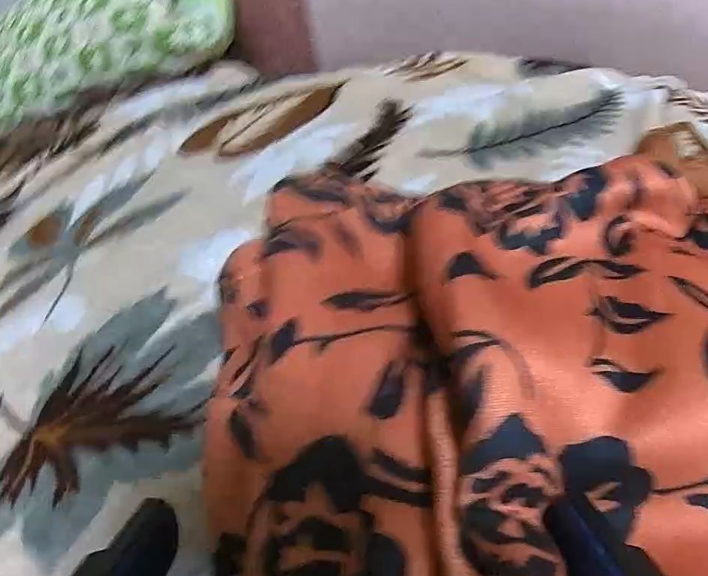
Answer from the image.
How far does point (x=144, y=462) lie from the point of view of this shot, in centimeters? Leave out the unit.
15.8
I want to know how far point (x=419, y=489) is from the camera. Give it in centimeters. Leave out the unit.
8.4
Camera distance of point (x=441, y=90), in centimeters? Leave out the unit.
38.7
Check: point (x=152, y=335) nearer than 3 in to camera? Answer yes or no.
No.
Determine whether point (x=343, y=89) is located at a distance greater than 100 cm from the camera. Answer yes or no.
No.
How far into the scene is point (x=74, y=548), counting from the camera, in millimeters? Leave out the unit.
131
